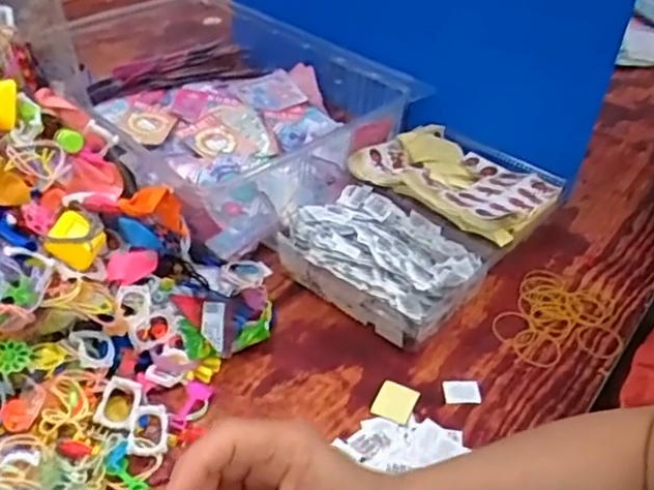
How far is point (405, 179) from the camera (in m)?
0.720
